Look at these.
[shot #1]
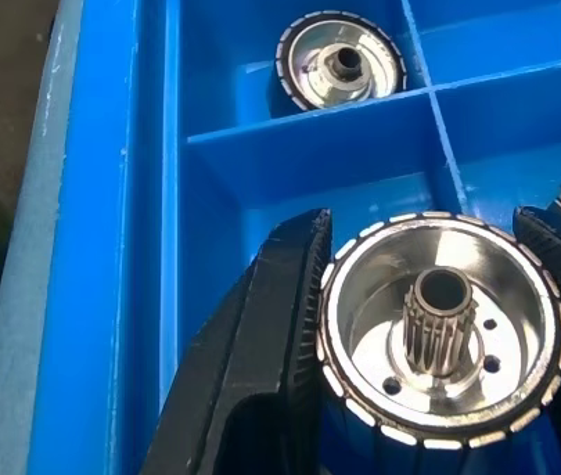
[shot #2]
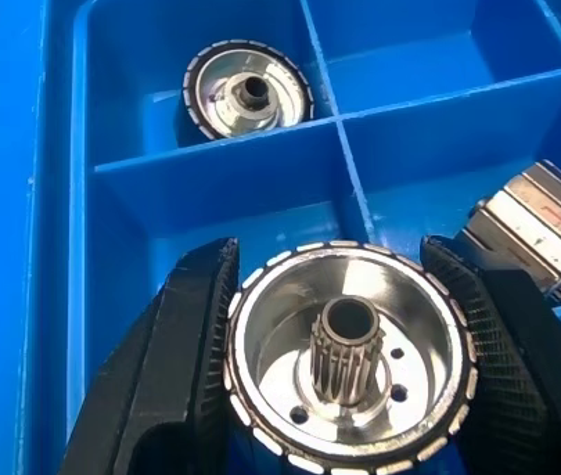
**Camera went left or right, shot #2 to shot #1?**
Left.

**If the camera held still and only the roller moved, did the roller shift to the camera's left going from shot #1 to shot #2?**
Yes.

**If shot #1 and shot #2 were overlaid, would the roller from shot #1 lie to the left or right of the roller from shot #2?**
Right.

